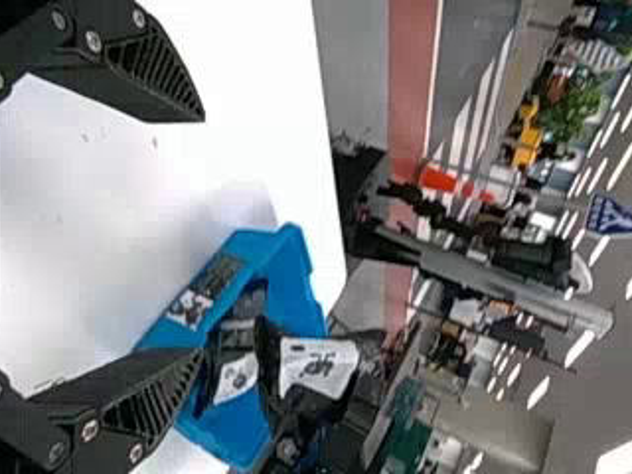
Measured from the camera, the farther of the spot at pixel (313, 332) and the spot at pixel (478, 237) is the spot at pixel (478, 237).
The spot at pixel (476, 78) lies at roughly 4.9 meters from the camera.
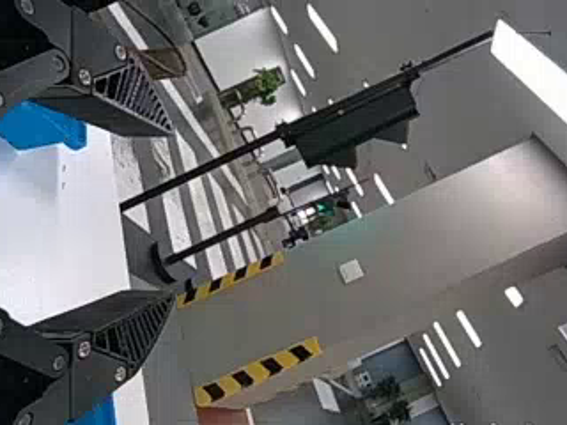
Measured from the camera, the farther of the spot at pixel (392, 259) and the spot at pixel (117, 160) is the spot at pixel (117, 160).
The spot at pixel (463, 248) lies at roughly 2.3 meters from the camera.
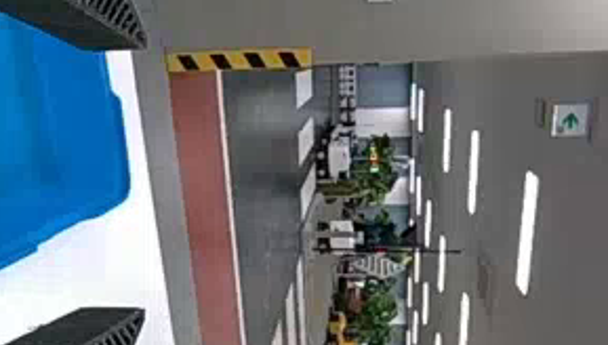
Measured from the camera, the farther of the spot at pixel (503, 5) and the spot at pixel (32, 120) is the spot at pixel (503, 5).
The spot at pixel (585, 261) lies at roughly 3.3 meters from the camera.
